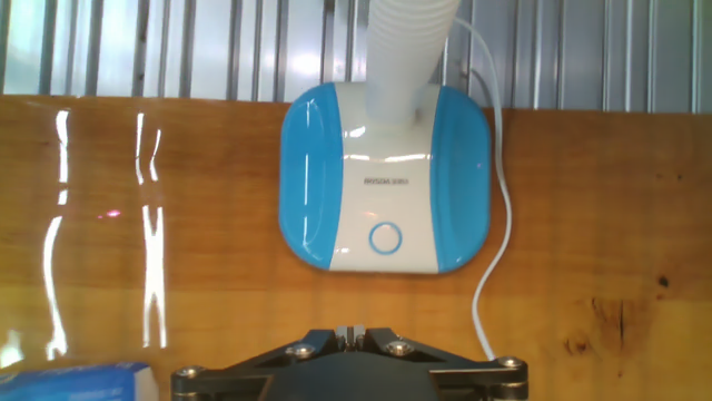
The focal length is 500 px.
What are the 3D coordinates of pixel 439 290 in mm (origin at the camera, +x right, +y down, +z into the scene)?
(66, 76, 409)

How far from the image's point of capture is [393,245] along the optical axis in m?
0.38

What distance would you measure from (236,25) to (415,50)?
0.820ft

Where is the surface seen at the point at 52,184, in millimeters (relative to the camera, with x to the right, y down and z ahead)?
(-248, -9, 409)

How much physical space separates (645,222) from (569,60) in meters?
0.15

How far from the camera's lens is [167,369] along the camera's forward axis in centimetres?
40.2

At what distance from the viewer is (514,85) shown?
424 mm

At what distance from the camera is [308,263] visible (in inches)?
15.35

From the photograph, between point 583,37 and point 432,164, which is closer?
point 432,164

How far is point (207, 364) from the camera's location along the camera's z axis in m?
0.40

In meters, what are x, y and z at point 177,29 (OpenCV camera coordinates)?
(-0.152, -0.139, 0.422)

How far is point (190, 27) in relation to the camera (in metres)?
0.42

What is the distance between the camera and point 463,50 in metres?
0.42

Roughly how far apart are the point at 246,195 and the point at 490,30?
0.810 ft

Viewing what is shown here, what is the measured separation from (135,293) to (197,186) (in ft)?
0.32

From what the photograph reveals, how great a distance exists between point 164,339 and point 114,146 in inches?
6.33

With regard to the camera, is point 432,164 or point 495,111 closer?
point 432,164

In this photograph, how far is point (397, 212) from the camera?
1.243ft

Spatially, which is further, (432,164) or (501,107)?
(501,107)

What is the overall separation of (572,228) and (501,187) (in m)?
0.07

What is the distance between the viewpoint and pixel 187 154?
0.41m
